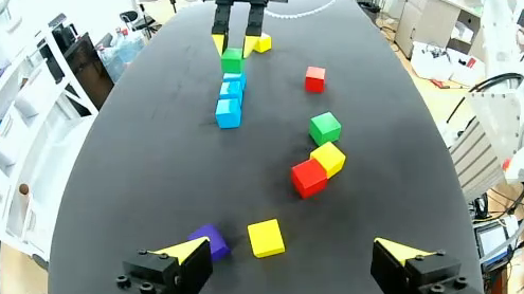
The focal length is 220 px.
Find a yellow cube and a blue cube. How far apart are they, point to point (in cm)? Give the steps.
Yellow cube: at (265, 234), depth ≈ 21.1 cm
Blue cube: at (228, 113), depth ≈ 29.5 cm
Gap across the image ≈ 15.0 cm
Depth gap = 29.5 - 21.1 = 8.4 cm
Total distance = √(gap across the image² + depth gap²) = √(15.0² + 8.4²) = 17.2 cm
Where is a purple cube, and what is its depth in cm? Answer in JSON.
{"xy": [220, 250], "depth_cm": 20.5}
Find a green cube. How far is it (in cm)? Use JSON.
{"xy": [324, 126], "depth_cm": 28.2}
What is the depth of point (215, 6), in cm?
63.0
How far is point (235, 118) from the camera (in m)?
0.303
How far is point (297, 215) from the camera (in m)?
0.250
